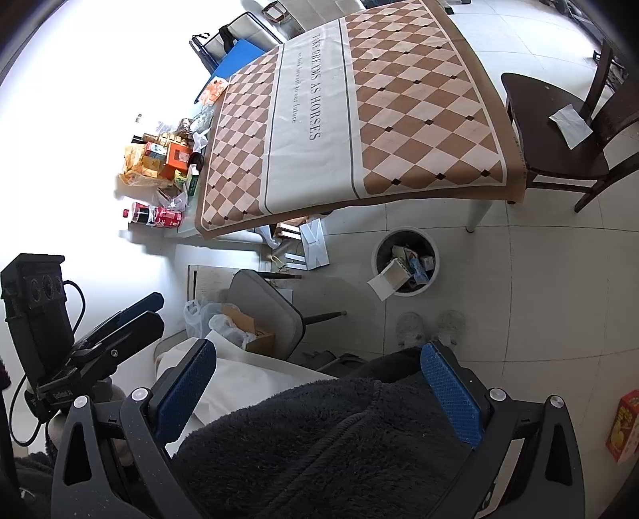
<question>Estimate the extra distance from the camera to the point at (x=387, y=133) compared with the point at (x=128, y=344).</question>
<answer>302 mm</answer>
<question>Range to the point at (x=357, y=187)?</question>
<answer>455 mm</answer>
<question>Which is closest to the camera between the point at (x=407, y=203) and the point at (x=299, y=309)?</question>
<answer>The point at (x=407, y=203)</answer>
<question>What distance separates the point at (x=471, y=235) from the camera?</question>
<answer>940 mm</answer>
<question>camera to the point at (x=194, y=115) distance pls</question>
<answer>873 mm</answer>
